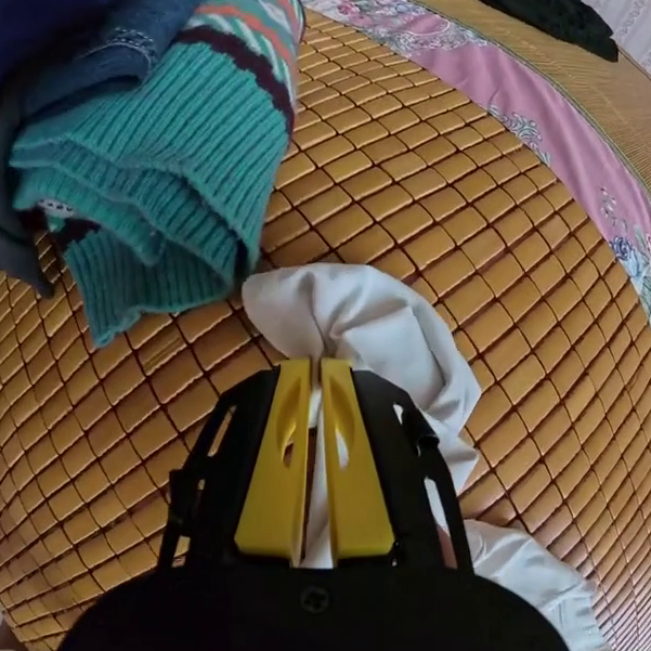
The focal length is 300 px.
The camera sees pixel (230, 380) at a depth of 19.3 centimetres.
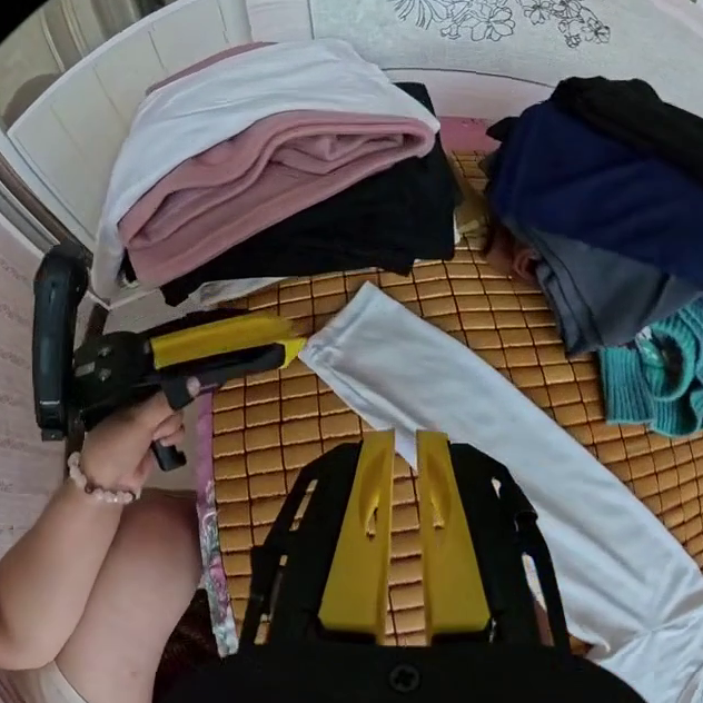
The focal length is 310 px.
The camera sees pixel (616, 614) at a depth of 14.1 centimetres.
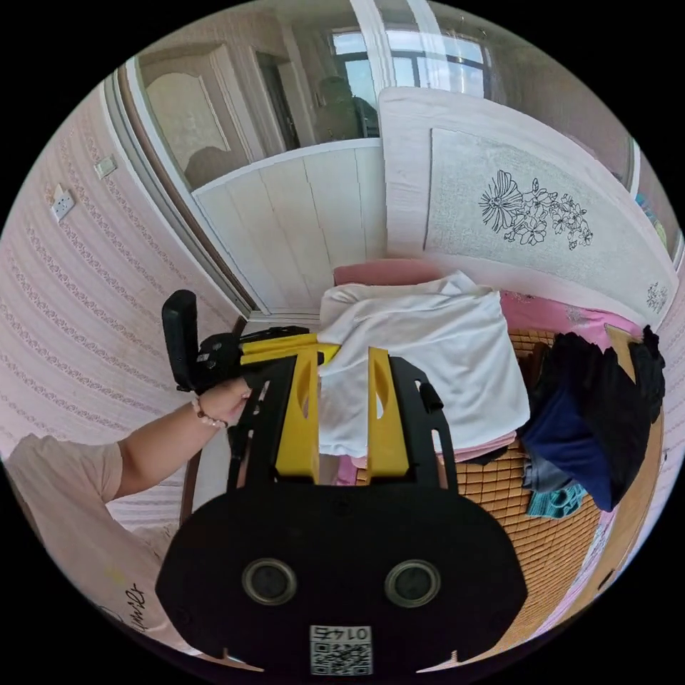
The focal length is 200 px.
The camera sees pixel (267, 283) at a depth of 101.9 centimetres.
